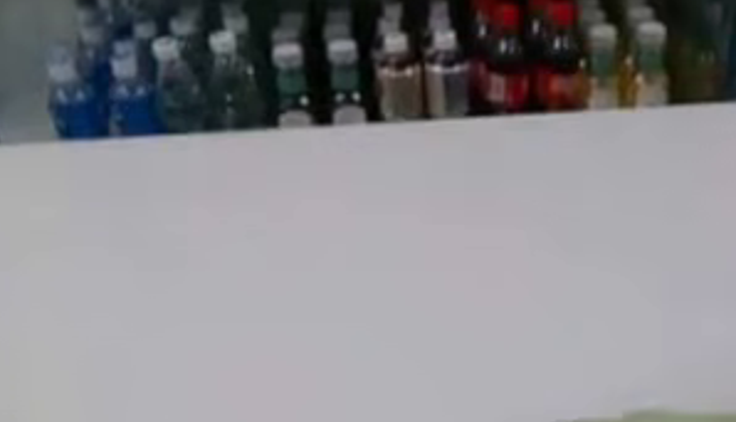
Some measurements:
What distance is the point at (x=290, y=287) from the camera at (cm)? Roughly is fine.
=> 31 cm
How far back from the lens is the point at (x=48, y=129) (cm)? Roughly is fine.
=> 120 cm
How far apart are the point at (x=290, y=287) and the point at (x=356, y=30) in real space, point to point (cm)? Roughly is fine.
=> 97 cm
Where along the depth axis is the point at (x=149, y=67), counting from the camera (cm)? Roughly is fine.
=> 117 cm
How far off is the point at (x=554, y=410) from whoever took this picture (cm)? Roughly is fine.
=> 25 cm
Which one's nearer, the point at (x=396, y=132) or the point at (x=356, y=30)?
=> the point at (x=396, y=132)
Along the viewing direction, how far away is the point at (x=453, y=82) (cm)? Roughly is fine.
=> 114 cm
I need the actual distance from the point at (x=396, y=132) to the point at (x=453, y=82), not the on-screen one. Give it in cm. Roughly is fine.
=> 75 cm
